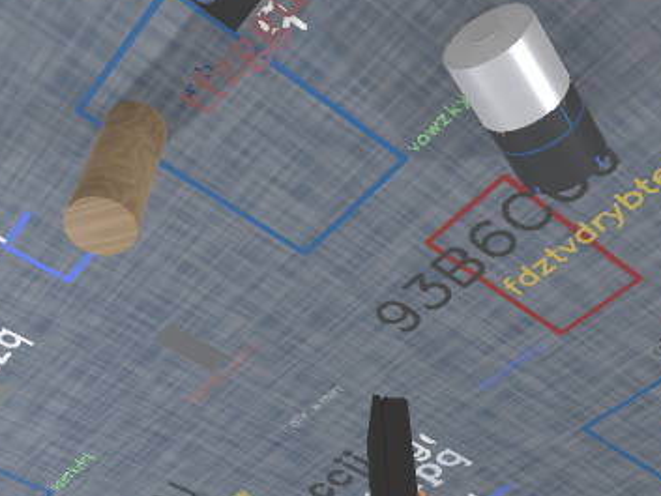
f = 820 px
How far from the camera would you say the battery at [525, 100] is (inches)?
10.5in.
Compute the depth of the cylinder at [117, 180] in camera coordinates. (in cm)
26.5cm.
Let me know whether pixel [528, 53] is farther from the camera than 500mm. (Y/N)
N.
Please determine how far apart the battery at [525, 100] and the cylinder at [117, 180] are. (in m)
0.136m.
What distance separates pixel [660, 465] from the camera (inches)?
17.5in.
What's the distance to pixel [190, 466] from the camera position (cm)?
44.8cm.
